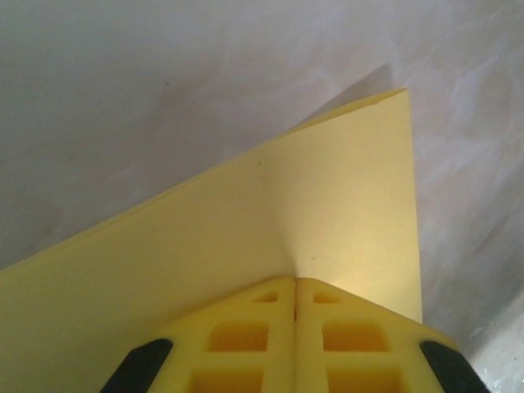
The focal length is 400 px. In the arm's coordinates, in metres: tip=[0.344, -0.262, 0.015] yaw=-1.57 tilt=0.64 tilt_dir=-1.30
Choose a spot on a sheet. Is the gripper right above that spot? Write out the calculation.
Sheet: at (279, 209)
Going straight down, the gripper lands at: (292, 295)
Error right in the image ≈ -0.004 m
Error up in the image ≈ 0.023 m
Image right, in the arm's axes = (cos(yaw), sin(yaw)) = (cos(-1.57), sin(-1.57)) = (0.001, -1.000)
Image up, in the arm's axes = (-sin(yaw), cos(yaw)) = (1.000, 0.001)
Move = error right × image right + error up × image up = -0.004 × (0.001, -1.000) + 0.023 × (1.000, 0.001) = (0.023, 0.004) m
Goal = tip + move = (0.344, -0.262) + (0.023, 0.004) = (0.367, -0.258) m
Distance to move = √(0.023² + 0.004²) = 0.023 m
Lined up (within 0.02 m)? 0.023 ≥ 0.02, so no
